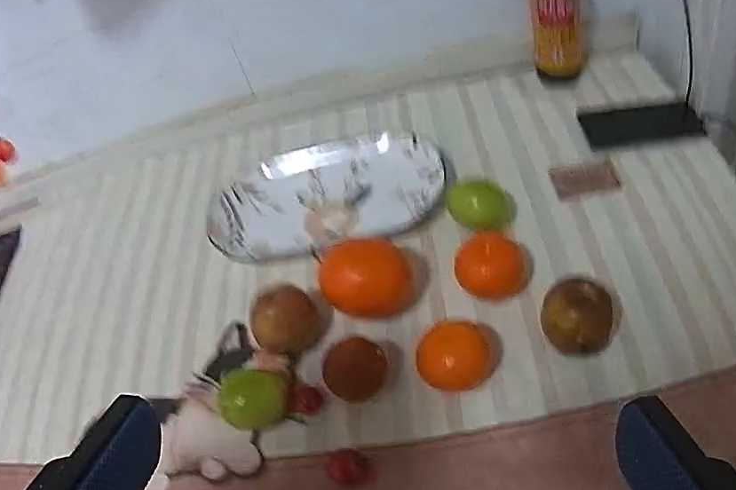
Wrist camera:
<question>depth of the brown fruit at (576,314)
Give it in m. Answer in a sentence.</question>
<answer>From where the picture was taken, the brown fruit at (576,314) is about 0.421 m away.</answer>
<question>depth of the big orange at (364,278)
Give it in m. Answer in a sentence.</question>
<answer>From where the picture was taken, the big orange at (364,278) is about 0.487 m away.</answer>
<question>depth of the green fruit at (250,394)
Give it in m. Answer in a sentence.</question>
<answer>From where the picture was taken, the green fruit at (250,394) is about 0.452 m away.</answer>
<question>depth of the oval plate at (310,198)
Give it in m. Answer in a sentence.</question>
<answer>From where the picture was taken, the oval plate at (310,198) is about 0.637 m away.</answer>
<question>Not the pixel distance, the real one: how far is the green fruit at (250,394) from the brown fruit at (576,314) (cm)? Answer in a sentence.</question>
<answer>The brown fruit at (576,314) lies at a distance from the green fruit at (250,394) of about 28.1 cm.</answer>
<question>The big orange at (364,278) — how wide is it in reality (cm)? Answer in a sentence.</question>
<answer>The width of the big orange at (364,278) is 8.7 cm.</answer>
